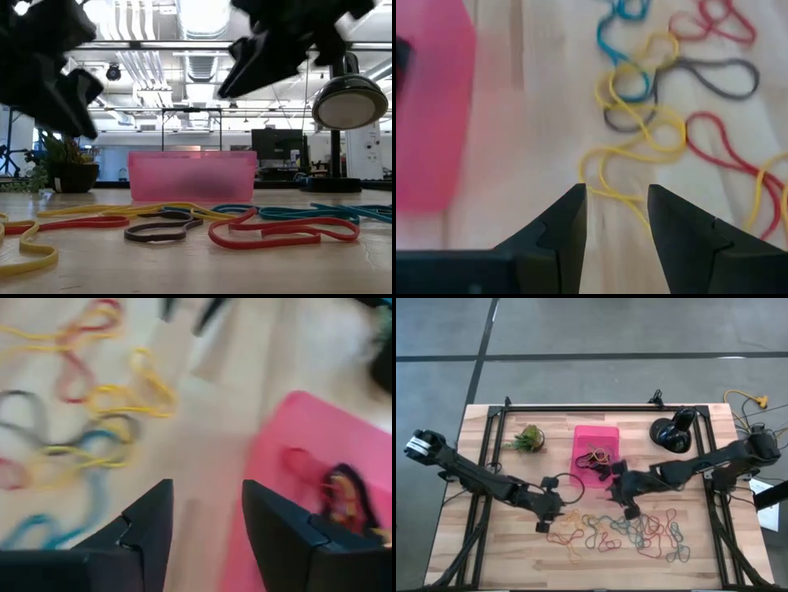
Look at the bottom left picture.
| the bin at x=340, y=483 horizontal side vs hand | right |
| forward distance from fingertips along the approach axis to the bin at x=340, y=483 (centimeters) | 15.4 |
